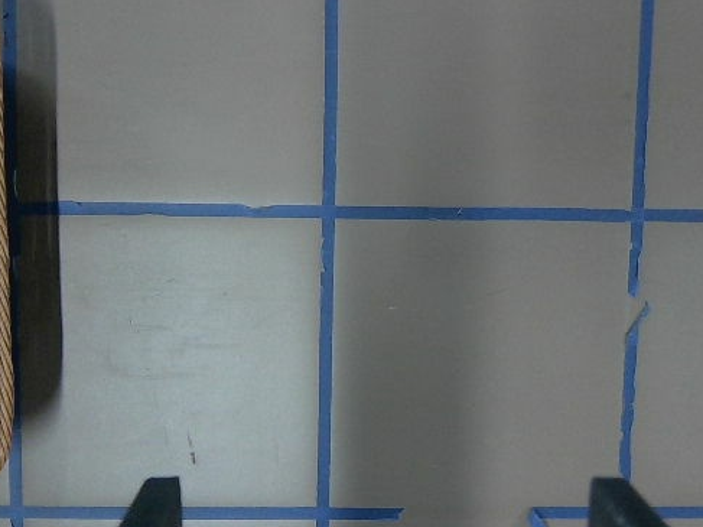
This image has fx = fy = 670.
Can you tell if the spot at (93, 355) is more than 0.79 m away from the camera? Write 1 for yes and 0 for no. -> 0
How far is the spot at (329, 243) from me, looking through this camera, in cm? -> About 51.8 cm.
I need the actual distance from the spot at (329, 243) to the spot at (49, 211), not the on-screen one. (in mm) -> About 215 mm.
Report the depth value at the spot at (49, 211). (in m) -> About 0.503 m.
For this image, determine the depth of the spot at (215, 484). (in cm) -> About 52.7 cm.
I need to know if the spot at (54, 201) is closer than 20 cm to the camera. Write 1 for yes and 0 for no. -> 0
